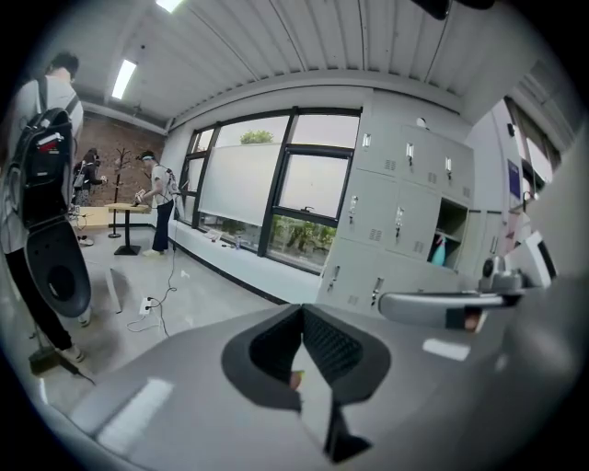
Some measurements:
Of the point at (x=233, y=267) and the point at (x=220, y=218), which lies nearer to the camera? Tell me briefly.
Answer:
The point at (x=233, y=267) is closer to the camera.
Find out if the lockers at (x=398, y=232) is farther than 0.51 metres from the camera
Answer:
Yes.
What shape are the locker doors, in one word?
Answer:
Rectangular
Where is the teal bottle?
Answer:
In the open locker compartment
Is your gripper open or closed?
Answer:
The gripper is partly open, with a gap between its jaws.
